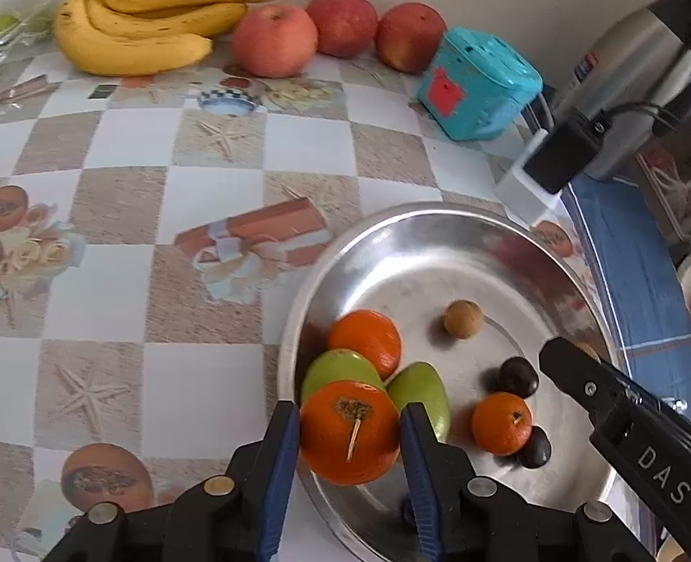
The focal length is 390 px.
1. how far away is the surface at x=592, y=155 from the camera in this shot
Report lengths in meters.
0.25 m
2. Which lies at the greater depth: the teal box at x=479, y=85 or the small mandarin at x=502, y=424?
The teal box
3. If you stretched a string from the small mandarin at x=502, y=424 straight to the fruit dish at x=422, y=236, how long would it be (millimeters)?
125 mm
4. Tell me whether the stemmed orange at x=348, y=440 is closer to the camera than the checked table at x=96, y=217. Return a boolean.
True
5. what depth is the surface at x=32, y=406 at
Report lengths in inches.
6 in
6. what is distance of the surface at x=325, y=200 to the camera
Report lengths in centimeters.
26 cm
